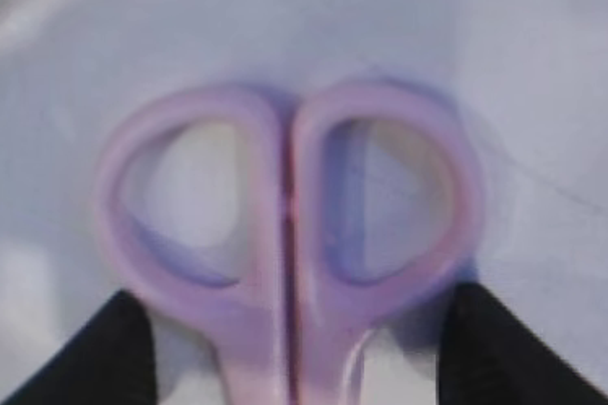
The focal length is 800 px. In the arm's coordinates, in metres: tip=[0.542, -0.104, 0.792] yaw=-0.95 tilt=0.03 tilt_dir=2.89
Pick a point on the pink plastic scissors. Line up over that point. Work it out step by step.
Pink plastic scissors: pixel (291, 254)
Going straight down, the gripper lands at: (295, 309)
Gap right in the picture: about 0.000 m
Gap up in the picture: about 0.012 m
Picture right, in the arm's axes = (cos(yaw), sin(yaw)) = (cos(-0.95), sin(-0.95)) = (0.582, -0.813)
Picture up, in the arm's axes = (-sin(yaw), cos(yaw)) = (0.813, 0.582)
Move = gap right * picture right + gap up * picture up = 0.000 * (0.582, -0.813) + 0.012 * (0.813, 0.582) = (0.010, 0.007) m
New position = tip + move = (0.542, -0.104) + (0.010, 0.007) = (0.552, -0.097) m
Distance to move = sqrt(0.010^2 + 0.007^2) = 0.012 m
Lined up before the move (within 0.02 m)? 0.012 < 0.02, so yes
